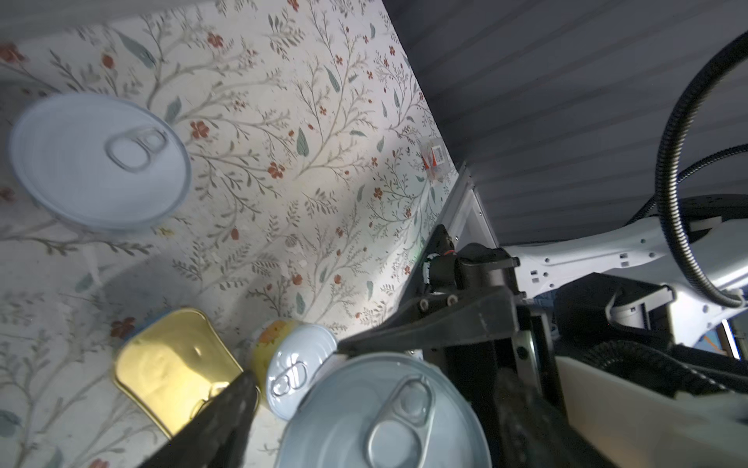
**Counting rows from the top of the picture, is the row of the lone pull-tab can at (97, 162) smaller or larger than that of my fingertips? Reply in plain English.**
The row number is smaller for the lone pull-tab can at (97, 162).

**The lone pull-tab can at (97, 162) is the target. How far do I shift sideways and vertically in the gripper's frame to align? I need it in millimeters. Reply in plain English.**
Aligning the claw with the lone pull-tab can at (97, 162) in the tool frame takes 157 millimeters to the left and 55 millimeters up.

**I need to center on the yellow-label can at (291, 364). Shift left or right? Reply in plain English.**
Horizontally, the yellow-label can at (291, 364) is offset from the gripper to the left.

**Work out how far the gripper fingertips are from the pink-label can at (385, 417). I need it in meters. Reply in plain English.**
The separation between the fingertips and the pink-label can at (385, 417) measures 0.01 meters.

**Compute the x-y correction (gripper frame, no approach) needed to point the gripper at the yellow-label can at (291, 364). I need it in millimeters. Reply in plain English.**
The sideways and vertical offset from the gripper's axis to the yellow-label can at (291, 364) is 68 millimeters to the left and 103 millimeters down.

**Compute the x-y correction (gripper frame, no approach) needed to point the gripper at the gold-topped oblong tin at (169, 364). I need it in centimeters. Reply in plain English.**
Aligning the claw with the gold-topped oblong tin at (169, 364) in gripper coordinates takes 13 centimeters to the left and 6 centimeters down.

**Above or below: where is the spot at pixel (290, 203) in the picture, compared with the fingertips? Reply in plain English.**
The spot at pixel (290, 203) appears above the fingertips in the picture.

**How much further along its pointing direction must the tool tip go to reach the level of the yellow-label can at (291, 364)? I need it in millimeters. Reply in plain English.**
Along the tool axis, the yellow-label can at (291, 364) sits beyond the tool tip by 91 millimeters.

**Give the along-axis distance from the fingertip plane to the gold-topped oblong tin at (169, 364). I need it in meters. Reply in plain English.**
Depth-wise, along the approach, the gold-topped oblong tin at (169, 364) lies in front of the fingers by 0.06 meters.

